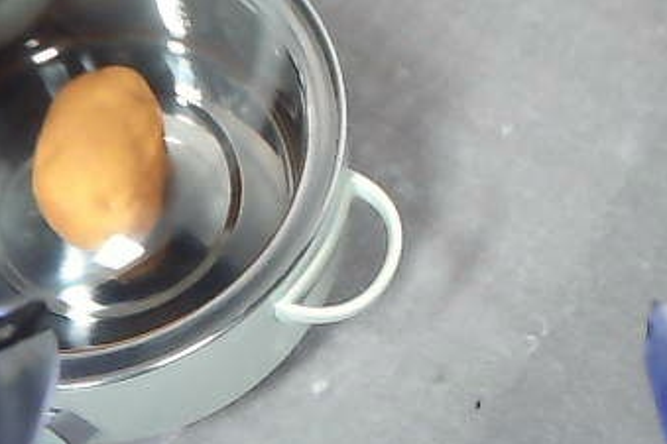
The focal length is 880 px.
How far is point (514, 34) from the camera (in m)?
0.58
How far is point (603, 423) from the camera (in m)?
0.48
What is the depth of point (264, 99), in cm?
45.4
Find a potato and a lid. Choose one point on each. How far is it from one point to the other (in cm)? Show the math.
Potato: pixel (99, 169), depth ≈ 41.2 cm
Lid: pixel (248, 75), depth ≈ 45.3 cm
Difference in the image plane ≈ 8.0 cm
Depth difference = 45.3 - 41.2 = 4.1 cm
Total distance = sqrt(difference in the image plane^2 + depth difference^2) = sqrt(8.0^2 + 4.1^2) = 9.0 cm
